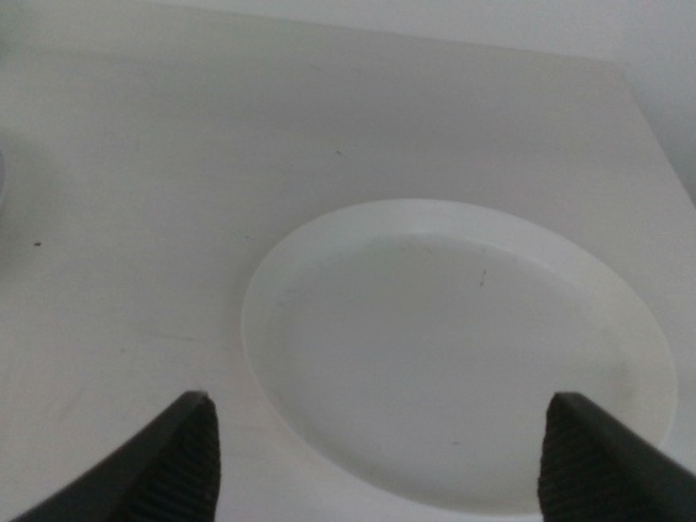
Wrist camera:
Query: How far off is point [482, 263] from whoever took this picture (inches)?
Result: Approx. 13.8 inches.
Query: does point [302, 105] exceed 26 inches in distance from the camera
Result: No.
Query: Point [3, 260] is it farther from camera than point [42, 51]?
Result: No.
Query: Which one is less deep in the scene, point [386, 90] or point [340, 196]?
Result: Point [340, 196].
Query: Say the depth of point [516, 457]. Use inches.
Result: Approx. 10.2 inches.
Query: If you measured straight from point [340, 196] to point [516, 457] with a ruler, what would you get (inches)?
Result: Approx. 7.6 inches.
